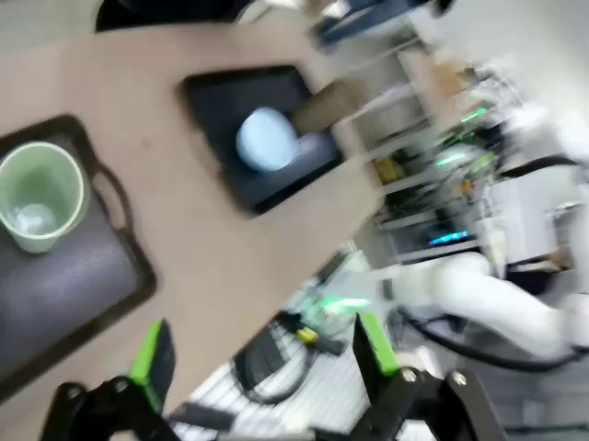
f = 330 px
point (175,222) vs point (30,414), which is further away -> point (175,222)
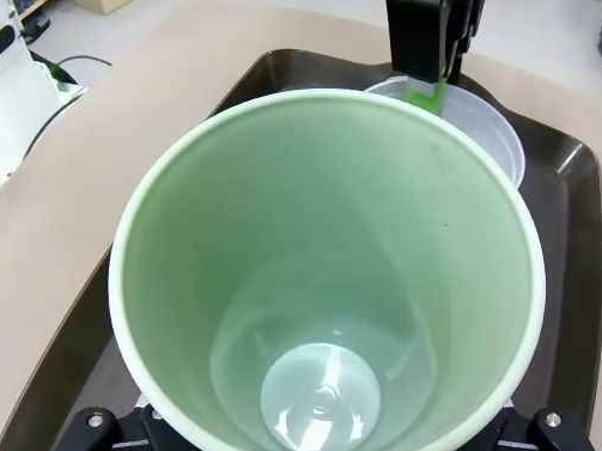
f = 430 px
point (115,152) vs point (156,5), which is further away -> point (156,5)
